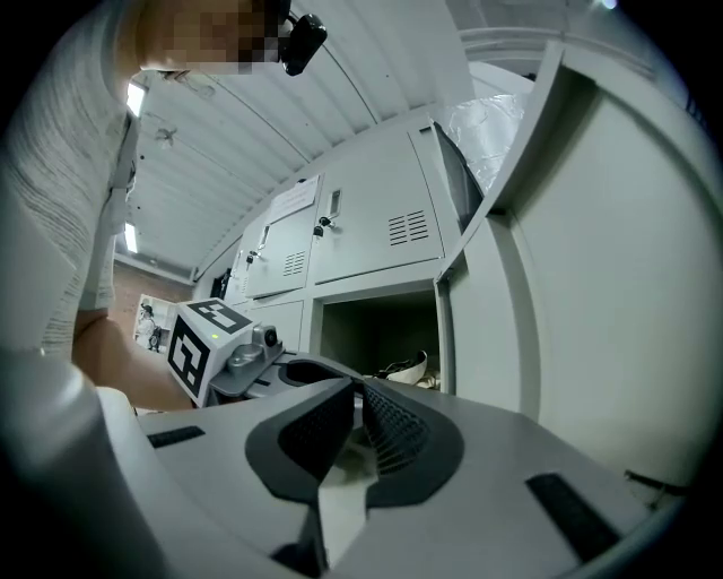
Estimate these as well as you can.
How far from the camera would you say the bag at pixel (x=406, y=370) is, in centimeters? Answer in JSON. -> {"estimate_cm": 28.1}
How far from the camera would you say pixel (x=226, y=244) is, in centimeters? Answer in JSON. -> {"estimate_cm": 205.1}
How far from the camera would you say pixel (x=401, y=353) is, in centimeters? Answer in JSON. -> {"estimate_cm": 57.2}
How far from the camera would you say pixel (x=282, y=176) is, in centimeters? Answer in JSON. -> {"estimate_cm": 136.7}
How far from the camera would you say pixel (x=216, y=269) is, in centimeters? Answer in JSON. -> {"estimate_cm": 243.0}
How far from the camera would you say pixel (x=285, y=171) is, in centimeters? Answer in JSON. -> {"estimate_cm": 131.2}
